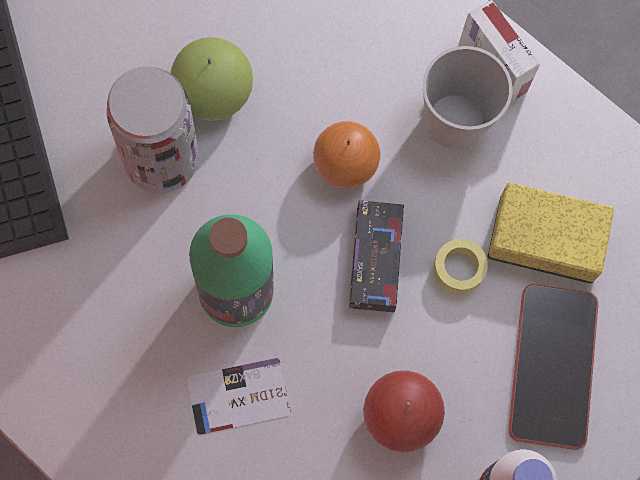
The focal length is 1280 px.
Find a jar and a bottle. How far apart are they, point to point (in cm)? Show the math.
Jar: at (153, 129), depth ≈ 107.1 cm
Bottle: at (233, 269), depth ≈ 103.3 cm
Difference in the image plane ≈ 13.6 cm
Depth difference = 107.1 - 103.3 = 3.8 cm
Straight-line distance = √(difference in the image plane² + depth difference²) = √(13.6² + 3.8²) = 14.1 cm
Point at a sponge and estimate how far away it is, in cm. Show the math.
Position in the image: (551, 233)
Opposite edges: (495, 220), (607, 246)
Size in pixels = √((607 - 495)² + (246 - 220)²) = 115 px
Real size ≈ 10.4 cm
Distance from the camera = focal length × real size / size in pixels = 1280 × 10.4 / 115 = 115.8 cm
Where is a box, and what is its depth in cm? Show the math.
Position in the image: (501, 44)
Opposite edges: (469, 13), (527, 91)
Size in pixels = √((527 - 469)² + (91 - 13)²) = 97 px
Real size ≈ 9.8 cm
Distance from the camera = focal length × real size / size in pixels = 1280 × 9.8 / 97 = 129.3 cm
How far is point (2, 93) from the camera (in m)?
1.21
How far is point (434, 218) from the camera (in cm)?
120.6
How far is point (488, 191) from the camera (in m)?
1.22
